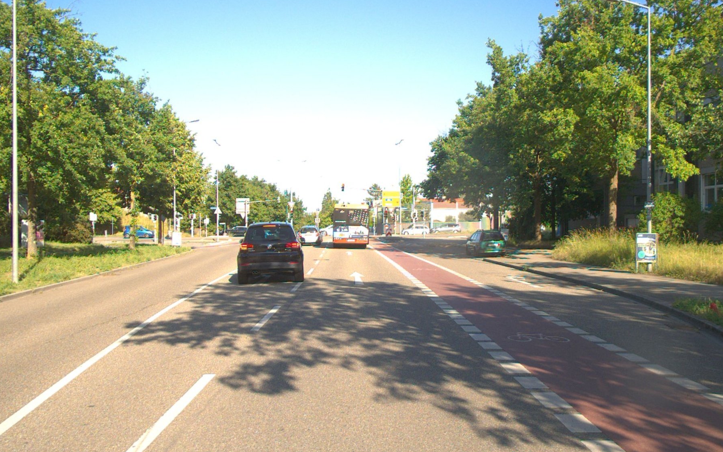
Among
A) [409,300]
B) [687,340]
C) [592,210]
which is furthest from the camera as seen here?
[592,210]

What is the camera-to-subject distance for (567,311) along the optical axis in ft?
41.1

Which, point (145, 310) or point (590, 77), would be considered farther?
point (590, 77)

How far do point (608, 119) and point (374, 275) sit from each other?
644 inches

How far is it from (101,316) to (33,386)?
5.59 m

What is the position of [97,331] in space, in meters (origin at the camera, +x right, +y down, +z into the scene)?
(-4.18, 1.59, 10.42)

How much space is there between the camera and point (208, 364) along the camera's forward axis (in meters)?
7.48

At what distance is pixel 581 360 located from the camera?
25.8ft

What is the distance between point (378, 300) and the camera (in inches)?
551

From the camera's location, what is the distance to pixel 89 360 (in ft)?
25.9

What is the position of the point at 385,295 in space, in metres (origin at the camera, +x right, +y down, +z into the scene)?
(0.55, 1.53, 15.00)

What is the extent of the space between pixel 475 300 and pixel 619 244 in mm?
12712

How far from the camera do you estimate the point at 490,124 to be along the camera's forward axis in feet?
125

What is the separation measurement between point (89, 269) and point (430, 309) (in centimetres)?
1545

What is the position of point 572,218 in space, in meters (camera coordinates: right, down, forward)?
(15.81, -0.57, 48.46)

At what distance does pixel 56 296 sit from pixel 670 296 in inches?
584

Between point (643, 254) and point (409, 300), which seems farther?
point (643, 254)

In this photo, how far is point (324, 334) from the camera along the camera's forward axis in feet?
31.5

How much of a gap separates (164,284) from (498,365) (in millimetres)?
13829

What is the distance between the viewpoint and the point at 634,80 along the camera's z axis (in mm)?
28116

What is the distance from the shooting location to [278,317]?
11326 mm

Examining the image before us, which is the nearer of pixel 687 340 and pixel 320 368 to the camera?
pixel 320 368

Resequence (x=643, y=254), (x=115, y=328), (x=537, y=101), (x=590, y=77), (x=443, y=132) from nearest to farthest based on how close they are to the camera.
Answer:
(x=115, y=328) → (x=643, y=254) → (x=590, y=77) → (x=537, y=101) → (x=443, y=132)
